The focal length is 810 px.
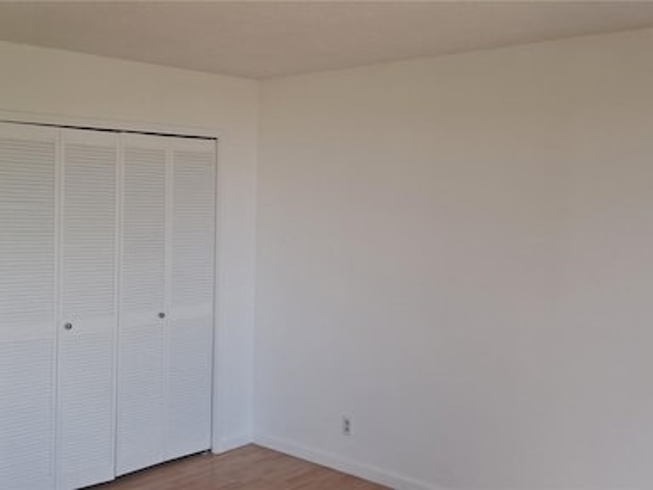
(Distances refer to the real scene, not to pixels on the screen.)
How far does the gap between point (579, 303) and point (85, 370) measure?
2.46m

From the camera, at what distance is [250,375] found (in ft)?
16.7

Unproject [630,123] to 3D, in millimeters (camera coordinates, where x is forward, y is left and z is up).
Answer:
(3584, -1290, 519)

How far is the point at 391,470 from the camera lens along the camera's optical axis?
4436 mm

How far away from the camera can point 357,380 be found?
4.57 meters

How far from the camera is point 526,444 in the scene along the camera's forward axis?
155 inches

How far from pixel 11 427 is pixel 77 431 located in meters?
0.39

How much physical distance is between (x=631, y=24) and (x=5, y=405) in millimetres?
3290

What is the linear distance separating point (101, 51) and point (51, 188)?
721mm

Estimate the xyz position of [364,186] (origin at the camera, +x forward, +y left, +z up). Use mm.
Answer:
(4486, -207, 322)

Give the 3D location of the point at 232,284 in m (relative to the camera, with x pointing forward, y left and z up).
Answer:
(4.93, 0.58, -0.24)

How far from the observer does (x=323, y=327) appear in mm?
4707

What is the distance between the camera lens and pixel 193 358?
475 centimetres

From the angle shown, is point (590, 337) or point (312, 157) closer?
point (590, 337)

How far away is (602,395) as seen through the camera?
3.71 meters

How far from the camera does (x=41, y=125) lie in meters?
3.87

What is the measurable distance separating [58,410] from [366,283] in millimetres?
1767

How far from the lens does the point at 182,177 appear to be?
4.58 metres

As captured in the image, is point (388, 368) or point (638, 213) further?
point (388, 368)

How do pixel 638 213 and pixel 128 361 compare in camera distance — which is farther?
pixel 128 361

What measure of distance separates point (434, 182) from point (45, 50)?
2044 mm
